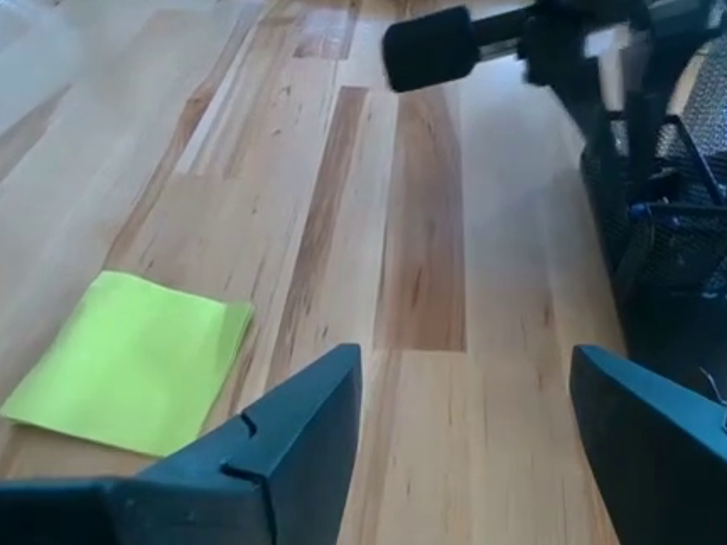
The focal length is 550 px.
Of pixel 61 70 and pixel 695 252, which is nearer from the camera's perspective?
pixel 695 252

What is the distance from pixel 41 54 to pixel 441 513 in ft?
1.433

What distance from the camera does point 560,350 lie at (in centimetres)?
24.3

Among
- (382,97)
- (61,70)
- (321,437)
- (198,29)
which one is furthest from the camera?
(198,29)

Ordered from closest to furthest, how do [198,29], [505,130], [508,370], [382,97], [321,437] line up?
[321,437] → [508,370] → [505,130] → [382,97] → [198,29]

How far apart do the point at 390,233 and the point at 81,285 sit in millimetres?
154

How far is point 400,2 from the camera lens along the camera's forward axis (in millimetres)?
497

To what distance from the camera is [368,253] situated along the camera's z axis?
0.288 meters

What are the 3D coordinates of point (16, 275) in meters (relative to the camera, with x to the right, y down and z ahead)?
(-0.168, 0.002, 0.284)

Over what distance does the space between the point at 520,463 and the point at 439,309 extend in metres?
0.081

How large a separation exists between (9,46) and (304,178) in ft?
0.928

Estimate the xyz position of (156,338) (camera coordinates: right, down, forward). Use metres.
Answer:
(-0.089, 0.029, 0.248)

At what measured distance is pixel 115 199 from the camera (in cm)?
32.1

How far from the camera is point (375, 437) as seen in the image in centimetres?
21.9

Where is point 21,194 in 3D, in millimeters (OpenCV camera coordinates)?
(-190, -43, 326)

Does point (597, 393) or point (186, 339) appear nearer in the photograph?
point (597, 393)

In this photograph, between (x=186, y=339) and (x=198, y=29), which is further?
(x=198, y=29)

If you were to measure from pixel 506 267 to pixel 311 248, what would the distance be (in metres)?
0.102

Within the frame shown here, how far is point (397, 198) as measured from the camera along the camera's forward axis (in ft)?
1.038

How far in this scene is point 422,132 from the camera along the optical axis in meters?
0.361

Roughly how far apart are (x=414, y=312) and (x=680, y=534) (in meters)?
0.196

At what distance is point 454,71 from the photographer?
238mm

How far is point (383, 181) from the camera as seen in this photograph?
32.7 centimetres
